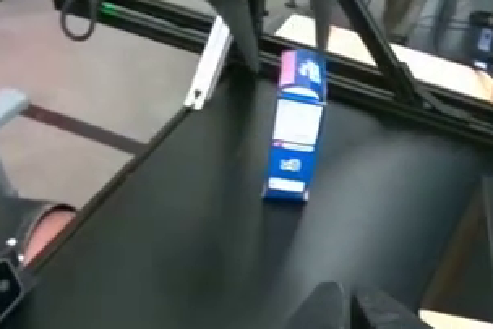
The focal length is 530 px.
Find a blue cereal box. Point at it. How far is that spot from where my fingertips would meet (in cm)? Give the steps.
Where the fingertips would meet: pixel (358, 313), depth ~ 10.9 cm
Blue cereal box: pixel (304, 80), depth ~ 45.5 cm
Ahead = object depth - fingertip depth = 45.5 - 10.9 = 34.6 cm
Right of the fingertips ~ -1.3 cm
Down from the fingertips ~ -14.1 cm
Straight-line distance = sqrt(ahead**2 + right**2 + down**2) = sqrt(34.6**2 + (-1.3)**2 + (-14.1)**2) = 37.4 cm
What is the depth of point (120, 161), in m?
1.735
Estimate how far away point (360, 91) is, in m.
0.650
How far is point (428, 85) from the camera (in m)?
0.693
